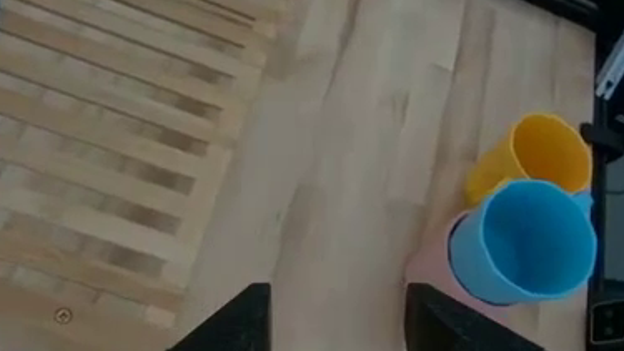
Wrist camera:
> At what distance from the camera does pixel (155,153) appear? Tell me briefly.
Roughly 32.8 centimeters from the viewpoint.
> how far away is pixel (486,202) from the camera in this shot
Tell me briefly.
Roughly 39.3 centimeters.
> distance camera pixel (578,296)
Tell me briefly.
It's about 58.2 centimeters away.
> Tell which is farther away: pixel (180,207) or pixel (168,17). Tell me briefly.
Pixel (168,17) sits farther back.
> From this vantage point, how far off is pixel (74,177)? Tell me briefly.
Pixel (74,177) sits about 30.8 centimeters away.
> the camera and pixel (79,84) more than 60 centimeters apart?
Nope
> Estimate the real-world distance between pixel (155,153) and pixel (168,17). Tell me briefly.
Close to 10.5 centimeters.
